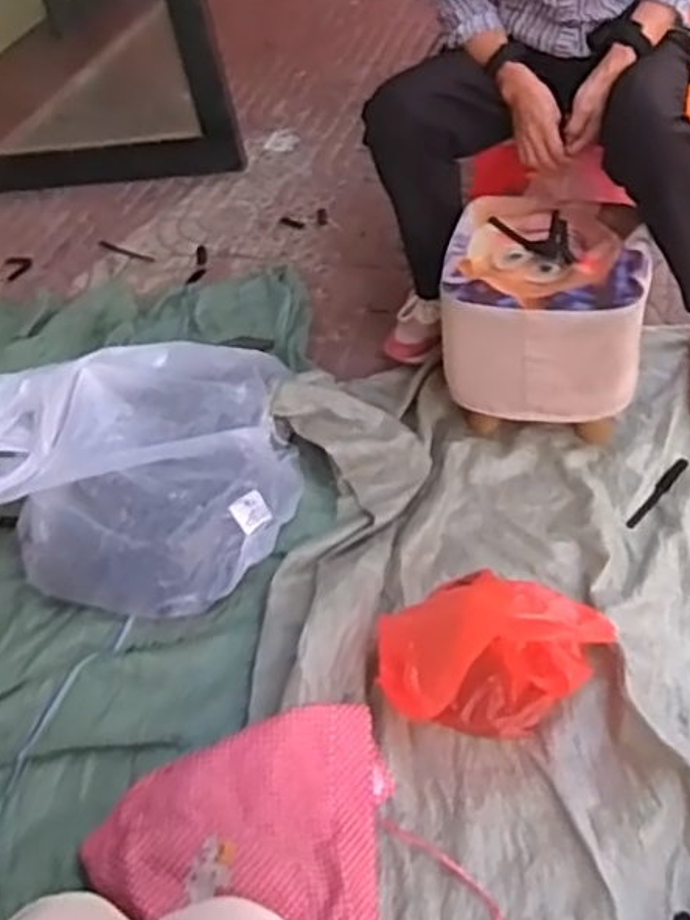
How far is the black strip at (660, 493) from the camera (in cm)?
119.5
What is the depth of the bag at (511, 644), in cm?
94.6
